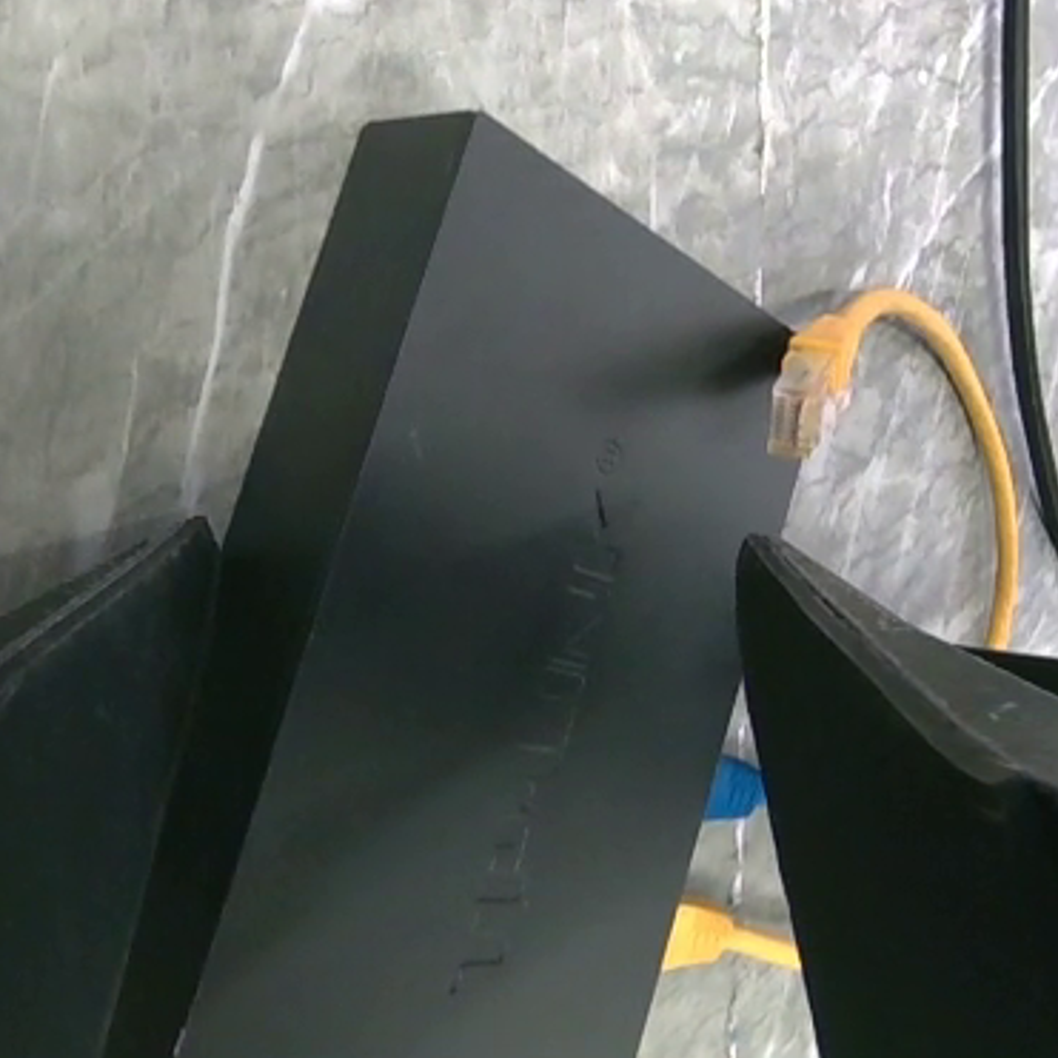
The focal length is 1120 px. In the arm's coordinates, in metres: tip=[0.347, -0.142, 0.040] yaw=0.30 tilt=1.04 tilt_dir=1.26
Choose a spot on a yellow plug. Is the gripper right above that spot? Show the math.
Yellow plug: at (702, 936)
Going straight down, the gripper lands at: (451, 552)
Offset right in the image ≈ 0.077 m
Offset up in the image ≈ -0.090 m
Image right, in the arm's axes = (cos(yaw), sin(yaw)) = (cos(0.30), sin(0.30)) = (0.955, 0.296)
Image up, in the arm's axes = (-sin(yaw), cos(yaw)) = (-0.296, 0.955)
Move = offset right × image right + offset up × image up = 0.077 × (0.955, 0.296) + (-0.090) × (-0.296, 0.955) = (0.100, -0.063) m
Target = tip + move = (0.347, -0.142) + (0.100, -0.063) = (0.447, -0.205) m
Length of the move = √(0.100² + (-0.063)²) = 0.118 m
Lined up (within 0.02 m)? 0.118 ≥ 0.02, so no
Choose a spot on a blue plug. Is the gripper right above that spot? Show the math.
Blue plug: at (734, 799)
Going straight down, the gripper lands at: (451, 552)
Offset right in the image ≈ 0.086 m
Offset up in the image ≈ -0.064 m
Image right, in the arm's axes = (cos(yaw), sin(yaw)) = (cos(0.30), sin(0.30)) = (0.955, 0.296)
Image up, in the arm's axes = (-sin(yaw), cos(yaw)) = (-0.296, 0.955)
Move = offset right × image right + offset up × image up = 0.086 × (0.955, 0.296) + (-0.064) × (-0.296, 0.955) = (0.101, -0.036) m
Target = tip + move = (0.347, -0.142) + (0.101, -0.036) = (0.448, -0.178) m
Length of the move = √(0.101² + (-0.036)²) = 0.107 m
Lined up (within 0.02 m)? 0.107 ≥ 0.02, so no
